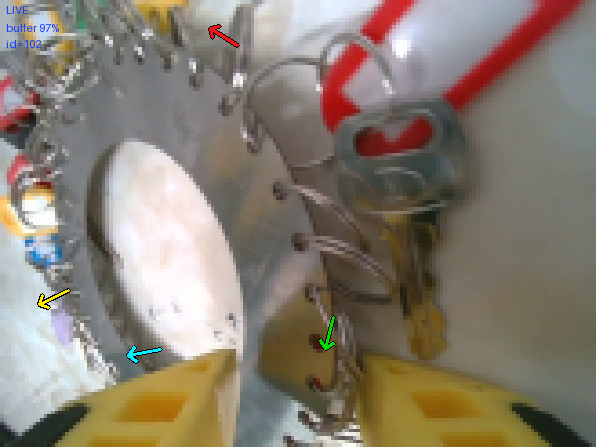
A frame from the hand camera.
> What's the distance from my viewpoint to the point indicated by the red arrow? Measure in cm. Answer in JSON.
{"result_cm": 9.1}
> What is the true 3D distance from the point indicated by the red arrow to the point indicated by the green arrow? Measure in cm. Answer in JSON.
{"result_cm": 8.2}
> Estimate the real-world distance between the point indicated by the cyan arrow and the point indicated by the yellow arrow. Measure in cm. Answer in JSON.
{"result_cm": 11.5}
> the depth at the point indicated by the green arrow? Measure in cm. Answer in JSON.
{"result_cm": 8.3}
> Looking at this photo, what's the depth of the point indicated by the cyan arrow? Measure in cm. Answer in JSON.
{"result_cm": 14.5}
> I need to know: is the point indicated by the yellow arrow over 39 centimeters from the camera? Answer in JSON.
{"result": false}
